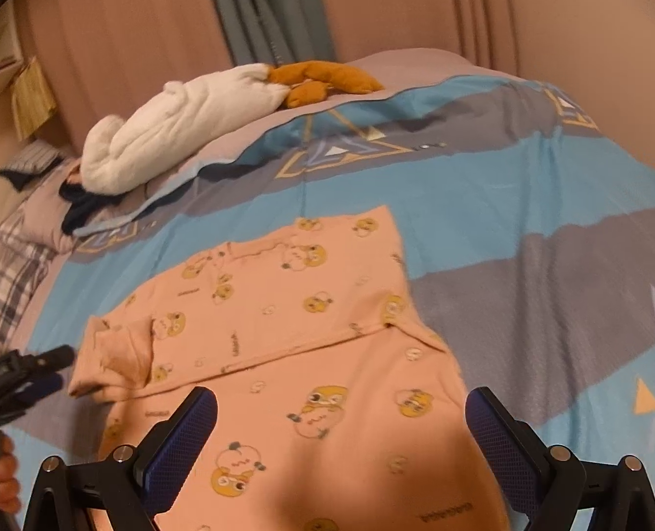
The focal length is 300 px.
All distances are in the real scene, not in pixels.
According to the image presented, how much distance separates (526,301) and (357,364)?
150mm

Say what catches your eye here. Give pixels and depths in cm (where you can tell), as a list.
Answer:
- folded sleeve (115, 353): 28.2 cm
- curtained wall (394, 11)
- white plush toy (173, 124): 55.4 cm

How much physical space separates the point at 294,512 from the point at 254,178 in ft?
1.755

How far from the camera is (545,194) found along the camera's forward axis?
298 mm

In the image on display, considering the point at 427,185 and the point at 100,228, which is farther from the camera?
the point at 100,228

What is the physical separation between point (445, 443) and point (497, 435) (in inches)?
4.16

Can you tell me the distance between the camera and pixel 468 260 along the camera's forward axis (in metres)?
0.271

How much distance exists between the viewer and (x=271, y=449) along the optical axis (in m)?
0.186

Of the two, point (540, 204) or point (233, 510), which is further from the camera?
point (540, 204)

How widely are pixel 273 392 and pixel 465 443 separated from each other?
0.486 feet

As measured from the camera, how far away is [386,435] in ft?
0.566

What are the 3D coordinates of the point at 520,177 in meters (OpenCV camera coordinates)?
(0.262, -0.131, 0.345)

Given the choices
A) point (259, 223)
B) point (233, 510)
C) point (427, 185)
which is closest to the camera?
point (233, 510)

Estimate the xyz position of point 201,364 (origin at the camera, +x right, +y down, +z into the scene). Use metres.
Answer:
(-0.122, 0.091, 0.261)

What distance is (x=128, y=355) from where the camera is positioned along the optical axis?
0.909 feet

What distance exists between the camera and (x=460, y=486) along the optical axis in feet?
0.442

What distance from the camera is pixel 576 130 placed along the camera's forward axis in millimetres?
424

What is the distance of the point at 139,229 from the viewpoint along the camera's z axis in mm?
579
